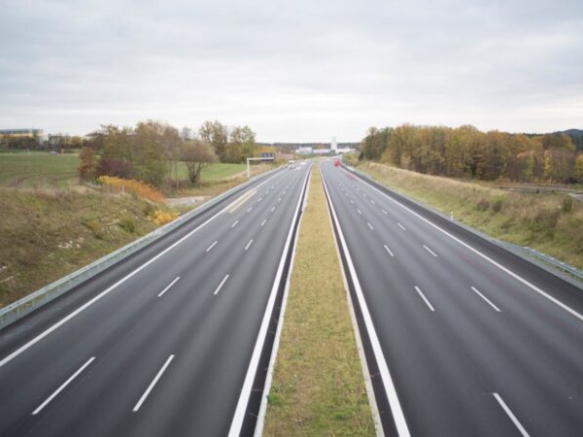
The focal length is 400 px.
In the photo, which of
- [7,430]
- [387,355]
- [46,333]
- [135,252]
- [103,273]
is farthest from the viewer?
[135,252]

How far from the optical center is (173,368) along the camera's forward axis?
12095mm

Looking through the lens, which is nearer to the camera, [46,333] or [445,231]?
[46,333]

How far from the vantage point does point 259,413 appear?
9.63 meters

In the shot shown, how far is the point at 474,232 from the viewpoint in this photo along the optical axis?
2902cm

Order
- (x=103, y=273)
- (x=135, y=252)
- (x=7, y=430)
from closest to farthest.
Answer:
(x=7, y=430) < (x=103, y=273) < (x=135, y=252)

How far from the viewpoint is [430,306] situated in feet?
52.6

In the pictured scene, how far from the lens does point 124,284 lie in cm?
2049

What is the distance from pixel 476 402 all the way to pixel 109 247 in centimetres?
2456

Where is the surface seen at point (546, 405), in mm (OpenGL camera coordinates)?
(6213, -4555, -9479)

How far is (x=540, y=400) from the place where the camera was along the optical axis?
9683 millimetres

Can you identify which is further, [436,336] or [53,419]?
[436,336]

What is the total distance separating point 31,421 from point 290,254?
16550 mm

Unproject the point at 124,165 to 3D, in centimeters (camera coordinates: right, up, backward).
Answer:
(-2385, 760, -5910)

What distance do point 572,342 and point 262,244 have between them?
19301mm

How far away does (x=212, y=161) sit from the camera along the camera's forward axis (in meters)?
79.7

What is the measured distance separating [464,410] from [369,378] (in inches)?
100

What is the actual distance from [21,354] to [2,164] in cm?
7495

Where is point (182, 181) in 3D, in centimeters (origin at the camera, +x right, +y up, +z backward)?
(-2071, 712, -7780)

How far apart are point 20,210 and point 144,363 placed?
2042cm

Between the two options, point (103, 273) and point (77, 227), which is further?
point (77, 227)

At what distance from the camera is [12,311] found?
16483 mm

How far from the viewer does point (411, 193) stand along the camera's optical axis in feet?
178
